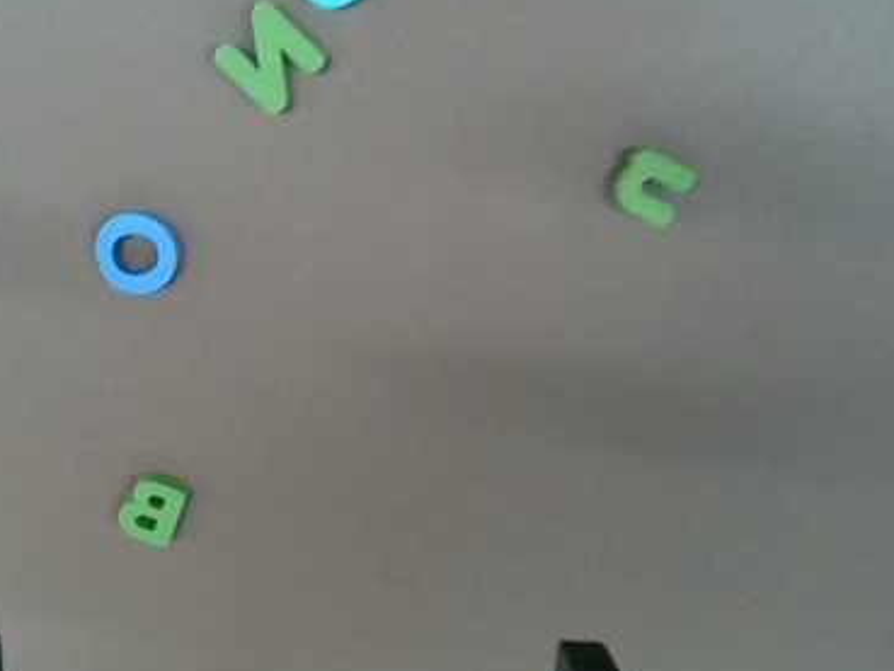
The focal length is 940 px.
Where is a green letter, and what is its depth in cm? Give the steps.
Pixel: (279, 39)
Edges: (242, 87), (298, 27)
Size in the image = √((298 − 242)² + (87 − 27)²) = 82 px
True size ≈ 3.0 cm
Depth = focal length × true size ÷ size in the image = 940 × 3.0 ÷ 82 = 34.4 cm
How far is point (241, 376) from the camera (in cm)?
39.6
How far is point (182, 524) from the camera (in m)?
0.42
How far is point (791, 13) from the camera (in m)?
0.34
